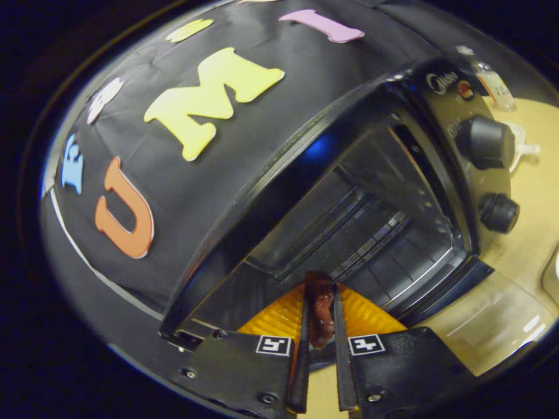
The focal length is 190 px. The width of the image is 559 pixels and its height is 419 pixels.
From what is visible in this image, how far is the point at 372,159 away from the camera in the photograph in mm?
139

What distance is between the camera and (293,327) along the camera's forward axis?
0.254ft

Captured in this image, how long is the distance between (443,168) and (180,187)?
0.525m

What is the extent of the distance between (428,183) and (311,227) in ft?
0.724

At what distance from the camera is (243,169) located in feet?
1.456

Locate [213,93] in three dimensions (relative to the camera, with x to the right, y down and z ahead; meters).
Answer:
(-0.206, -0.356, 0.394)

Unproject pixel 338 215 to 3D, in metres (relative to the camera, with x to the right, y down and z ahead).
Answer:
(0.090, 0.010, 0.278)

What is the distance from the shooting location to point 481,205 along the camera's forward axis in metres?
0.062

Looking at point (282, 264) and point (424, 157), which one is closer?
point (424, 157)

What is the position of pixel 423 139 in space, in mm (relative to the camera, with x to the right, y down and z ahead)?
(64, -39, 63)

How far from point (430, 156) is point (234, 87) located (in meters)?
0.519

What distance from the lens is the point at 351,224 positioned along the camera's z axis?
0.248 m

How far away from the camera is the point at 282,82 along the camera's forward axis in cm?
38.6

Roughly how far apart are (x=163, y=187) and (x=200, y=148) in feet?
0.525

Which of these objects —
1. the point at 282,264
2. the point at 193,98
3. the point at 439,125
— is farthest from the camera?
the point at 193,98

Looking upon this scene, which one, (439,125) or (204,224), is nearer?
(439,125)

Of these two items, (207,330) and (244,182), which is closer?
(207,330)

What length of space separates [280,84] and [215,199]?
382mm

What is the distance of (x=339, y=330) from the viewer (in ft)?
0.227

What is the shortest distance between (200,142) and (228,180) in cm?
14.7

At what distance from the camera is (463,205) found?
0.071 metres

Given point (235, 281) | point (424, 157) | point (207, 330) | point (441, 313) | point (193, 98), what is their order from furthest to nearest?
point (193, 98) > point (235, 281) > point (207, 330) > point (441, 313) > point (424, 157)

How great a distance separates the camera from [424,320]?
0.338 feet
